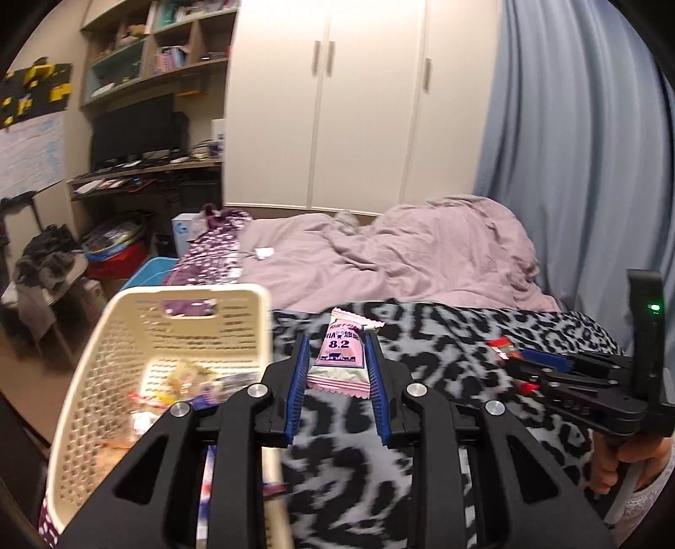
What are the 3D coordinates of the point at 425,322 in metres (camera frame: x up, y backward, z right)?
(-0.061, -0.327, 0.120)

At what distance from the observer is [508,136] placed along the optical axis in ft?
3.05

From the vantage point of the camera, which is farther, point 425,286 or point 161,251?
point 161,251

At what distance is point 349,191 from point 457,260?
63.8cm

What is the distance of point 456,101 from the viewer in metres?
0.94

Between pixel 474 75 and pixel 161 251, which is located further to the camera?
pixel 161 251

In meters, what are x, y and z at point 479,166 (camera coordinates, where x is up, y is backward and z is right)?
(0.564, -1.097, 0.735)

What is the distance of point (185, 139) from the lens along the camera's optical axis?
1313 mm

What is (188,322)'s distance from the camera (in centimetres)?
27.1

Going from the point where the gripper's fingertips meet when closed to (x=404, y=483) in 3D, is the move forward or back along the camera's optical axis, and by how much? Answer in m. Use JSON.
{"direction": "forward", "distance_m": 0.021}

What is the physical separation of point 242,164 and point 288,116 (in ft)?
1.06

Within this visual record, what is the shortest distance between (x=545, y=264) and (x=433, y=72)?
0.98 m

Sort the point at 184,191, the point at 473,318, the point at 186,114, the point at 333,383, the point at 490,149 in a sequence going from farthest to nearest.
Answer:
the point at 186,114 > the point at 184,191 > the point at 490,149 > the point at 473,318 > the point at 333,383

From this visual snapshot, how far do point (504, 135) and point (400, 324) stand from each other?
1.24 meters

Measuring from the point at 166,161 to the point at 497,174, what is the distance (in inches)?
72.60

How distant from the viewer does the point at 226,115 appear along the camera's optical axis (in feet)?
3.24

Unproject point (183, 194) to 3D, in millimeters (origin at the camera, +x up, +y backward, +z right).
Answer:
(446, -1179, -821)

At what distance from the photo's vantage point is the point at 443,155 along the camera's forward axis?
1096mm

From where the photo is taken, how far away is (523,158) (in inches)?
34.51

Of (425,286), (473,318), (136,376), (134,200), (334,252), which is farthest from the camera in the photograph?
(134,200)

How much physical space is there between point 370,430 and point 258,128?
48.80 inches

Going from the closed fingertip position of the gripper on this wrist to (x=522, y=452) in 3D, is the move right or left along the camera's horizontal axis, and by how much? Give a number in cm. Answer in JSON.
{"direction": "right", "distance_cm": 5.0}

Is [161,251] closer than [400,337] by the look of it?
No

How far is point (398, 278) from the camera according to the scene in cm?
70.6

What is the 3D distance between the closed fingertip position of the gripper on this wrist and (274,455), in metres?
0.09

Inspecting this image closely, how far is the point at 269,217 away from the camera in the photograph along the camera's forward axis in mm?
1266

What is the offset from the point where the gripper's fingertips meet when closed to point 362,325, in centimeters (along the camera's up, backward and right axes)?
(0.8, -1.1, 1.5)
